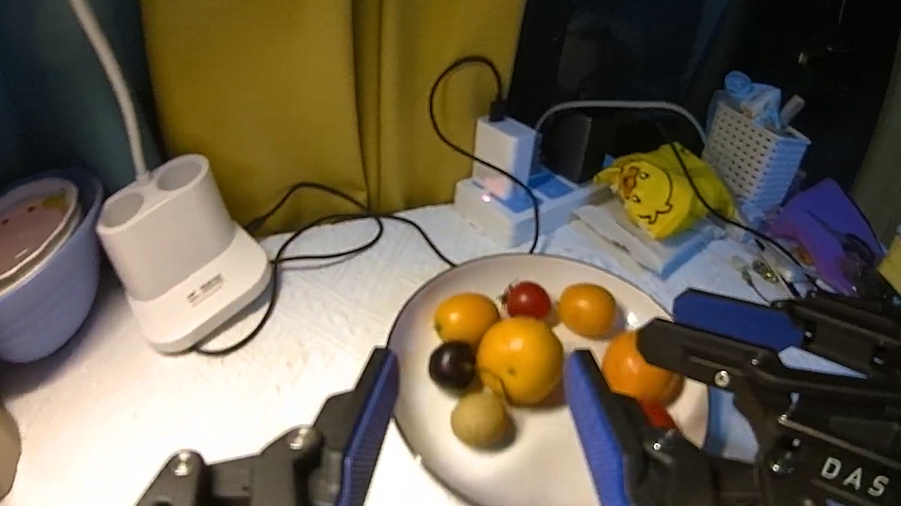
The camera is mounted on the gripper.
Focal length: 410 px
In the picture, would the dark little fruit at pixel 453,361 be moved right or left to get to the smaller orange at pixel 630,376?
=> right
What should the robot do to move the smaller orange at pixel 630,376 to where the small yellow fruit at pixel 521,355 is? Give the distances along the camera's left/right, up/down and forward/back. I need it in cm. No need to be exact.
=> left by 6, up by 2, back by 1
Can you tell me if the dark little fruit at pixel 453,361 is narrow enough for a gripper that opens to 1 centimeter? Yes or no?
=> no
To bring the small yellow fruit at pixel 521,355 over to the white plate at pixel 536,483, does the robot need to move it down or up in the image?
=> down
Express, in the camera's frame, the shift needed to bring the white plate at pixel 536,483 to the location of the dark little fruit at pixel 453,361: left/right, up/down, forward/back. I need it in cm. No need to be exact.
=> left by 4, up by 6, forward by 2
